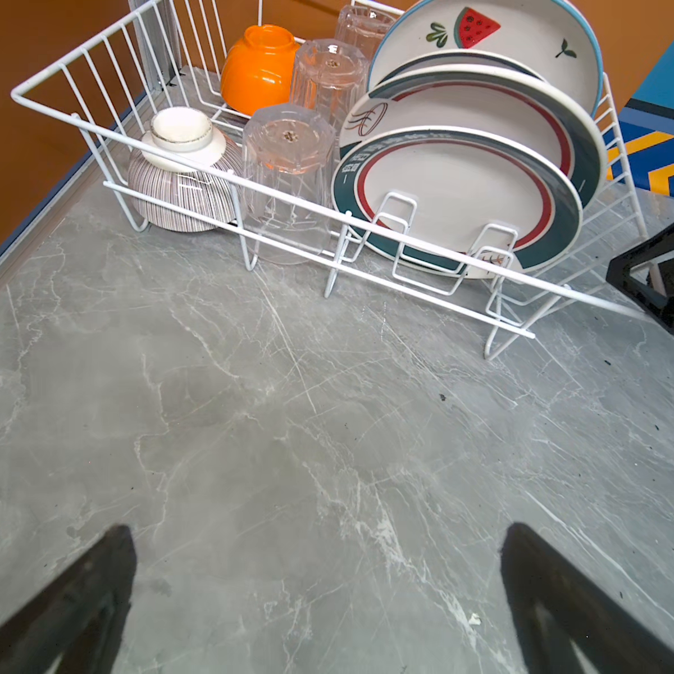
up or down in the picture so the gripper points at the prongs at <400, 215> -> up
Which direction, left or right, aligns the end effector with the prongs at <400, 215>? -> right
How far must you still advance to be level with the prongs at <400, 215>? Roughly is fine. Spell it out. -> two hundred fifty-nine millimetres
